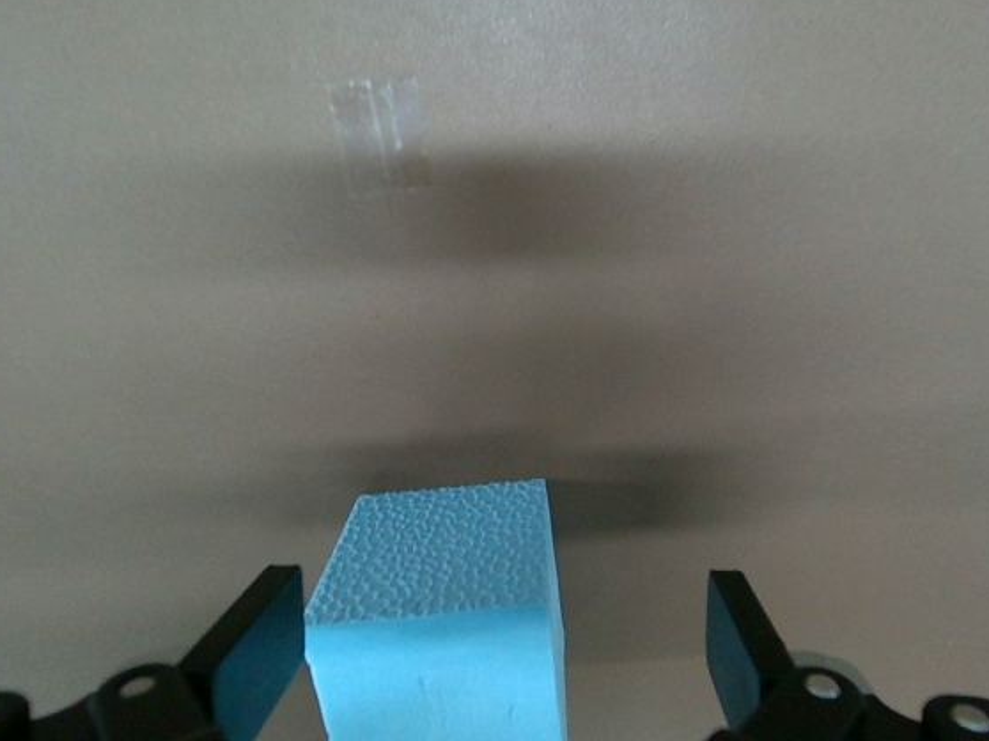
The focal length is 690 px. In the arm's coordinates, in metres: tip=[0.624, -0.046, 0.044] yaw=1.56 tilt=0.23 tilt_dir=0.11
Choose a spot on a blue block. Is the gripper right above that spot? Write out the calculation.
Blue block: pixel (433, 616)
Spot straight below the gripper: (508, 582)
Offset right in the picture ≈ -0.016 m
Offset up in the picture ≈ 0.003 m
Picture right, in the arm's axes = (cos(yaw), sin(yaw)) = (cos(1.56), sin(1.56)) = (0.011, 1.000)
Picture up, in the arm's axes = (-sin(yaw), cos(yaw)) = (-1.000, 0.011)
Move = offset right * picture right + offset up * picture up = -0.016 * (0.011, 1.000) + 0.003 * (-1.000, 0.011) = (-0.003, -0.016) m
Target = tip + move = (0.624, -0.046) + (-0.003, -0.016) = (0.621, -0.062) m
Distance to move = sqrt((-0.003)^2 + (-0.016)^2) = 0.016 m
Lined up (within 0.02 m)? 0.016 < 0.02, so yes
